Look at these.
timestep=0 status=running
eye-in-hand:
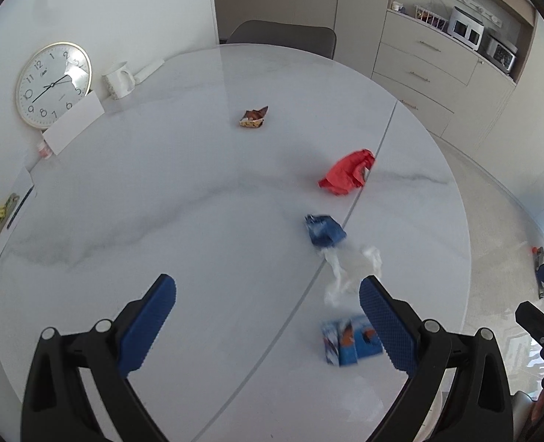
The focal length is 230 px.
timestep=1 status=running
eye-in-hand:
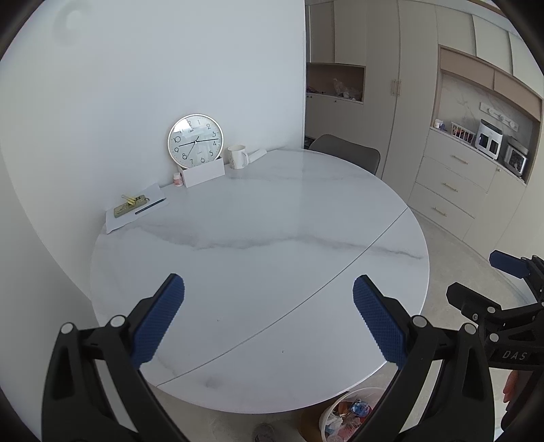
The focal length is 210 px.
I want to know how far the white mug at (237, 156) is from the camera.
94.2 centimeters
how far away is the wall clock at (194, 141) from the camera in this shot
84.7 centimeters
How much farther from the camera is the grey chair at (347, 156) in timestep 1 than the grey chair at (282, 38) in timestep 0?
41.6 centimeters
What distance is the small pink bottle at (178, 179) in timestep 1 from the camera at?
85.5 centimeters
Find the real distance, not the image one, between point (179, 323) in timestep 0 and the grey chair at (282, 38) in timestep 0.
92.2 centimeters
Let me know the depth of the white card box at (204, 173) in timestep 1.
87.5 centimeters
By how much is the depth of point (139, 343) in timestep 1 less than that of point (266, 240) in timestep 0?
22.4 centimeters
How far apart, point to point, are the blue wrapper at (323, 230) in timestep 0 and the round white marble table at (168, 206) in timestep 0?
22.1 centimeters
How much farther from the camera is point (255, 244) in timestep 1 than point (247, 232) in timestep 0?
30.5 centimeters
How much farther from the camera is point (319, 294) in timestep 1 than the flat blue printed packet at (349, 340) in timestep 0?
27.5 centimeters
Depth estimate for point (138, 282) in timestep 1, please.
48.2 centimeters
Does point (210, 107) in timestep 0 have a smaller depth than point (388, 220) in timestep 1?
yes
